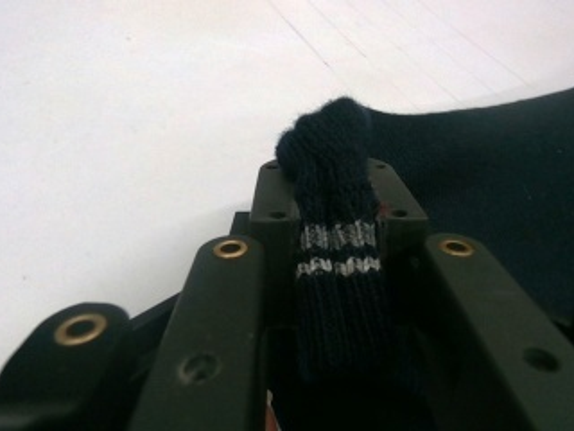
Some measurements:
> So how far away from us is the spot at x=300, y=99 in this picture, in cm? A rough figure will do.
about 23 centimetres
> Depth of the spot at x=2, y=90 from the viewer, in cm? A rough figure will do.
about 21 centimetres
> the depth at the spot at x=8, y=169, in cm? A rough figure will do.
about 18 centimetres
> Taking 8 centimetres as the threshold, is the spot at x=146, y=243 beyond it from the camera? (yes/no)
yes
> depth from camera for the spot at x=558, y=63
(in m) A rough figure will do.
about 0.28 metres
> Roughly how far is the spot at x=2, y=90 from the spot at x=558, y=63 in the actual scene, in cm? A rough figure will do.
about 36 centimetres
